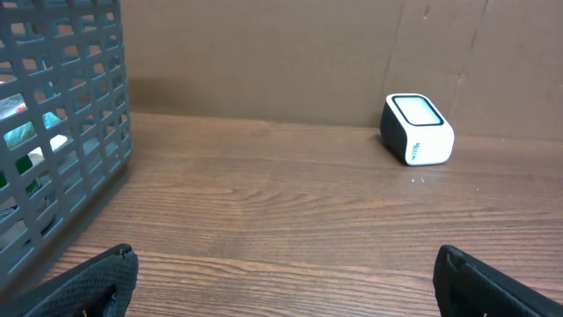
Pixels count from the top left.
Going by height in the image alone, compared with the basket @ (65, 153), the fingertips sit lower.
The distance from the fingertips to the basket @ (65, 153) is 27.5 cm.
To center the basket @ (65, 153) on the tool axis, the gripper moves 20.8 cm left and 4.2 cm down.
